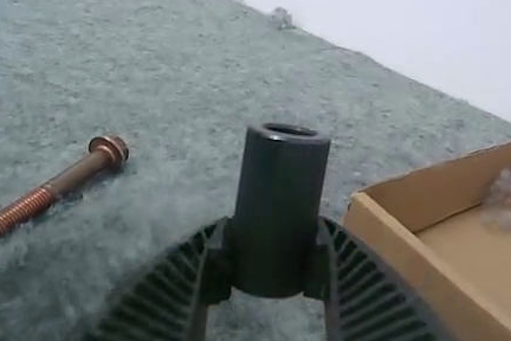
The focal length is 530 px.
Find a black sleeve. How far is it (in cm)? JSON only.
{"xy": [282, 193], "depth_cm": 11.4}
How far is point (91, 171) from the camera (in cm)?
24.7
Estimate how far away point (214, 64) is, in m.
0.407
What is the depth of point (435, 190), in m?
0.268
